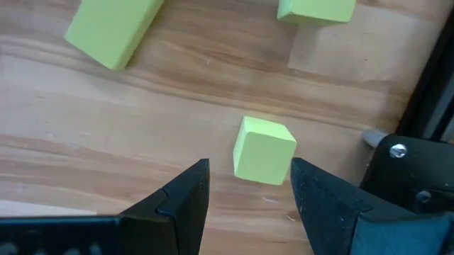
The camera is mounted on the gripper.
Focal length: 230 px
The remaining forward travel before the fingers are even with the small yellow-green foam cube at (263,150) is 23 millimetres.
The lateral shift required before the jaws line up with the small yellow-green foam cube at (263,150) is 8 millimetres right.
